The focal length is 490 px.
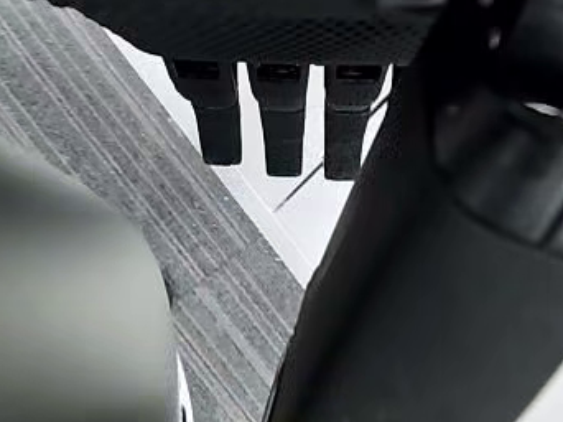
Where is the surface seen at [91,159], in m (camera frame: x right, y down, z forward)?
(-0.230, -0.063, 0.618)

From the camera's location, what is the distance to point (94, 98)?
634 millimetres

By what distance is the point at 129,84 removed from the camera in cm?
64.7

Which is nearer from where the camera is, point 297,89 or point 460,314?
point 460,314

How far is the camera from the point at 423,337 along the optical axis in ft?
0.148

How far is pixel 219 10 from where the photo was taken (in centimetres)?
6.1

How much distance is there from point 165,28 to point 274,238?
548 millimetres

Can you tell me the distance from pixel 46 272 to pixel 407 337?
11.3 cm

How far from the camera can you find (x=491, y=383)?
0.157ft

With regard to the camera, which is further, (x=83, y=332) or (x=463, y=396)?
(x=83, y=332)

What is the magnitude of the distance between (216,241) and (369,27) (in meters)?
0.570

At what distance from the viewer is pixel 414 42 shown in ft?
0.236

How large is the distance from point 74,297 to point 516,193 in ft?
0.390

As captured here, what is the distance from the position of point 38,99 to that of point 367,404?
662 mm

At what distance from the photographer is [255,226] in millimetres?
641

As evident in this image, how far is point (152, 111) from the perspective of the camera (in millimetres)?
646

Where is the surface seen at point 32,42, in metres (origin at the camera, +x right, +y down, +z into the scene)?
(-0.306, -0.209, 0.632)

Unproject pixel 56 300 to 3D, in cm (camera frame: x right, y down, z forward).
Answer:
(-5.4, 2.2, 12.4)

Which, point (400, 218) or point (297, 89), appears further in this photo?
point (297, 89)

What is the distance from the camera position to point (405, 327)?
0.045 metres
